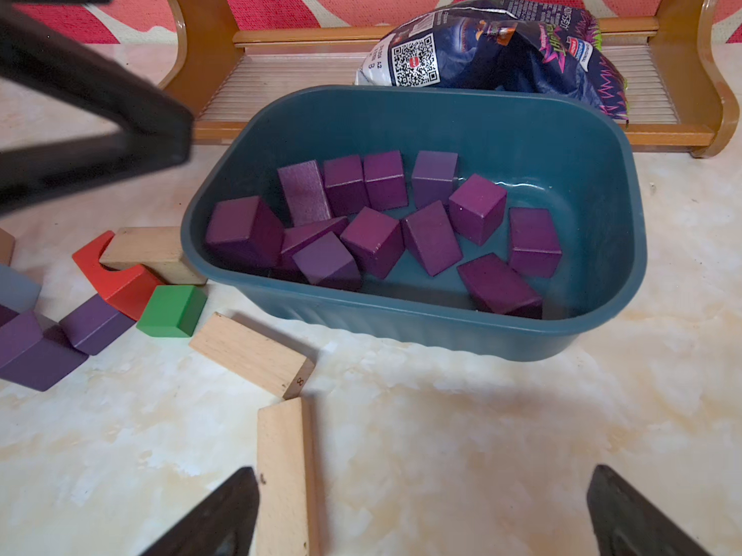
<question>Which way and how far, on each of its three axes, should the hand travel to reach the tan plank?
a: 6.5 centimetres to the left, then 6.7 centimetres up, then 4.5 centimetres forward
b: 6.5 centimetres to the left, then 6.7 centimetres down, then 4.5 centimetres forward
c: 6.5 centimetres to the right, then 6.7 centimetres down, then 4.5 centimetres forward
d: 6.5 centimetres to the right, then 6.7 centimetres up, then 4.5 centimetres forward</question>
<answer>b</answer>
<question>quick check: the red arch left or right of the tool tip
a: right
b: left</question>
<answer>b</answer>
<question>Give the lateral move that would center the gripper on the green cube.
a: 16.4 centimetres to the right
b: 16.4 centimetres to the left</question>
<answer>b</answer>
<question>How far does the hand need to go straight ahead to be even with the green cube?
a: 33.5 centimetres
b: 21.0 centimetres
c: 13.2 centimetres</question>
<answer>c</answer>
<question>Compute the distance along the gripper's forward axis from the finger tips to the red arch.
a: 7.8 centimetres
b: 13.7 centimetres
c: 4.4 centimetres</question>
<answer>b</answer>
